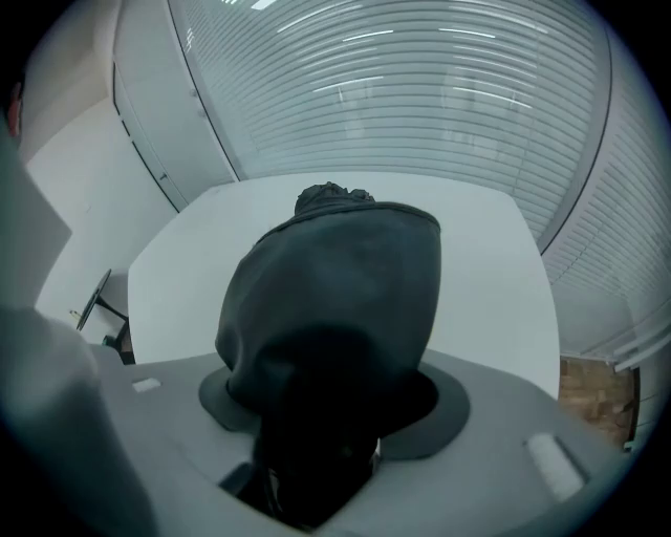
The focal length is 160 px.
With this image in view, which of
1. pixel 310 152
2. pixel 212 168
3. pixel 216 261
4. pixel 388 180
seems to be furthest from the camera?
pixel 212 168

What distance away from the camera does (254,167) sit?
19.41 inches

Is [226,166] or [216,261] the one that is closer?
[216,261]

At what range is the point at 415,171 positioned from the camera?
12.41 inches

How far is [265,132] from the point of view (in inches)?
15.17

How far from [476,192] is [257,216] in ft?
1.549

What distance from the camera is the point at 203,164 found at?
0.566 metres

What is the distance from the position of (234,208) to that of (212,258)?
19.5 cm

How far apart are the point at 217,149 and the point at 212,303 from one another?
679 mm

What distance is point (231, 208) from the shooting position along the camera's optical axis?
39.7cm

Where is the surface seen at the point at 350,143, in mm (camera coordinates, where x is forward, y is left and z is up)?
(334, -37, 304)

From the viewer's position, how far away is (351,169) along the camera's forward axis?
37.3cm

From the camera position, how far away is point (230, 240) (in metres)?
0.294

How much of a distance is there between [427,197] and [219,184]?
0.873 metres

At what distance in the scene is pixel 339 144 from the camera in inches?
13.61

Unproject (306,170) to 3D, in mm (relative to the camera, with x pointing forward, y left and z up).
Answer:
(420, 86, 281)

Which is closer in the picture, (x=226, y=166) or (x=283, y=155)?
(x=283, y=155)

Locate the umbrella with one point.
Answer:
(337, 282)
